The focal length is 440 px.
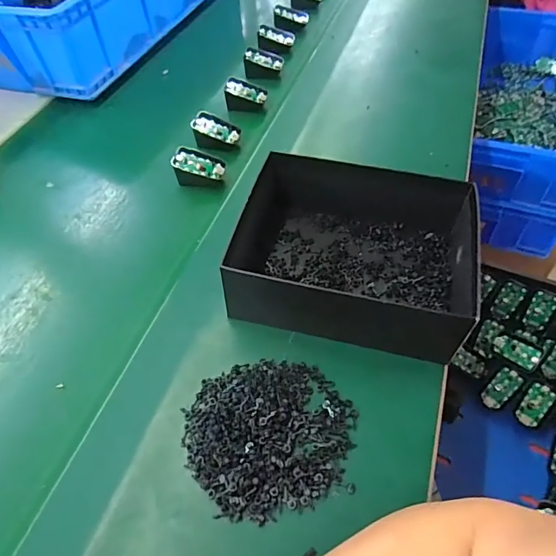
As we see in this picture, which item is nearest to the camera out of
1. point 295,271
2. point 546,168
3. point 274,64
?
point 295,271

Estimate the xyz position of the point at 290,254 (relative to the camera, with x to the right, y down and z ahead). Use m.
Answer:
(0.015, -0.027, 0.515)

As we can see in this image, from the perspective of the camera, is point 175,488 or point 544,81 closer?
point 175,488

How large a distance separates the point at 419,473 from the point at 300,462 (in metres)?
0.101

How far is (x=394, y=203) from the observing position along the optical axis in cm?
54.5

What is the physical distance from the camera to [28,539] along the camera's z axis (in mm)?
364

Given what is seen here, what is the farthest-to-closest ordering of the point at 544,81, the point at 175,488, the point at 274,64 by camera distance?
the point at 544,81 > the point at 274,64 > the point at 175,488

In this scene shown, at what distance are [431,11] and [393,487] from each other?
0.895m

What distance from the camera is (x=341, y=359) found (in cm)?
44.4

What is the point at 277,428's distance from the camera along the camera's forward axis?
0.388 m

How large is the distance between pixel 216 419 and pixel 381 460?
0.149 metres

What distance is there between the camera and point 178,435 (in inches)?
15.53

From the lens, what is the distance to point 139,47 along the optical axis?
31.17 inches

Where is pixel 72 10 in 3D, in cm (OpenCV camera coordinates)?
(-29.6, -38.4, 63.4)

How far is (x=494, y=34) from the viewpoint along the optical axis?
3.973ft

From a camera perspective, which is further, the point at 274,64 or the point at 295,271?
the point at 274,64

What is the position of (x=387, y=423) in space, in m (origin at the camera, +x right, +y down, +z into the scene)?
(0.100, 0.133, 0.402)

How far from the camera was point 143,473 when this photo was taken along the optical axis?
0.378 meters

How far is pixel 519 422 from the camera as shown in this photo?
0.621 meters

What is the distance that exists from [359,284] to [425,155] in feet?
0.846

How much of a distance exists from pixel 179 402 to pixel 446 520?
0.241 m

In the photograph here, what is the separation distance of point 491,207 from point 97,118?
0.791 meters
